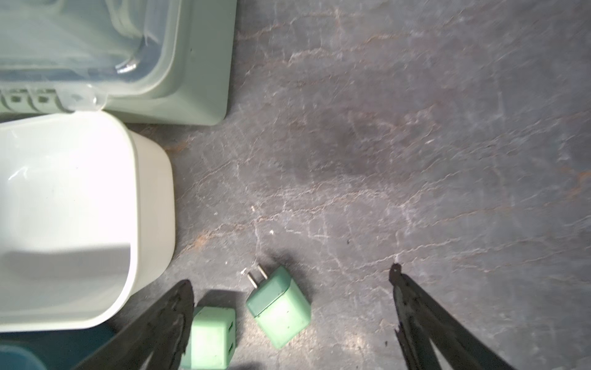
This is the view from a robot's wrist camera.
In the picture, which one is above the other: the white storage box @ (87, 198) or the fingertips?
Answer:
The white storage box @ (87, 198) appears above the fingertips in the picture.
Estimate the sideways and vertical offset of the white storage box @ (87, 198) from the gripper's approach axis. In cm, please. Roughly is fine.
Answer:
Move 24 cm left and 4 cm down.
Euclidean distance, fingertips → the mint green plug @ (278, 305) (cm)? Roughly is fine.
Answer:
It measures 10 cm.
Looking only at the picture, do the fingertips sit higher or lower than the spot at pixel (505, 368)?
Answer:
In the picture, the fingertips appear higher than the spot at pixel (505, 368).
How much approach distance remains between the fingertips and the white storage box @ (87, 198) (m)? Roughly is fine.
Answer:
0.14 m ahead.
